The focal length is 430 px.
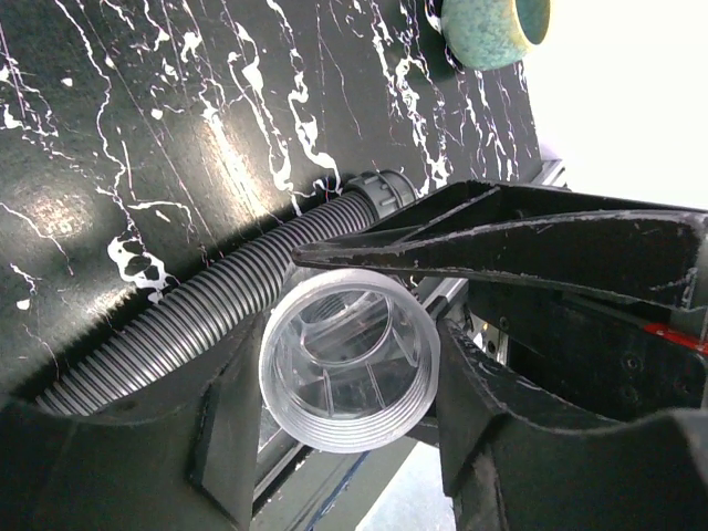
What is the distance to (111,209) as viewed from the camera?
0.854 ft

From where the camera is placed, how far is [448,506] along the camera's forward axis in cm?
55.6

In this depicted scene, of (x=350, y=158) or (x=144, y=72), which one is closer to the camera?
(x=144, y=72)

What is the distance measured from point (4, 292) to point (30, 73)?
4.63 inches

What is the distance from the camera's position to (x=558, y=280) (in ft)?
0.385

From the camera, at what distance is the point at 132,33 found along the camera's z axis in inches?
10.18

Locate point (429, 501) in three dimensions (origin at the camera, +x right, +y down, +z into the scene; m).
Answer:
(0.092, 0.287, 0.529)

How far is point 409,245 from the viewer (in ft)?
0.457

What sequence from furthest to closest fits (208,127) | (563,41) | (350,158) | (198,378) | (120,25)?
1. (563,41)
2. (350,158)
3. (208,127)
4. (120,25)
5. (198,378)

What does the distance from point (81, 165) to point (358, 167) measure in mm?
225

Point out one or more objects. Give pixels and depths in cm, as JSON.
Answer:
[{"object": "translucent threaded fitting", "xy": [347, 360], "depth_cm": 15.7}, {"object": "hose", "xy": [200, 304], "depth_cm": 27.4}]

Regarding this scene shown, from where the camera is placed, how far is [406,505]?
0.496 m

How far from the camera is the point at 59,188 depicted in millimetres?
241

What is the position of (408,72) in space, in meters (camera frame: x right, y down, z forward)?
(0.054, -0.199, 0.434)

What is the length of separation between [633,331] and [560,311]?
0.086ft

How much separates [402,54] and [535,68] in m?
0.298

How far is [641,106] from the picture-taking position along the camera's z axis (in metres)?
0.595

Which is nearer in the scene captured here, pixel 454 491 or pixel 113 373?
pixel 454 491
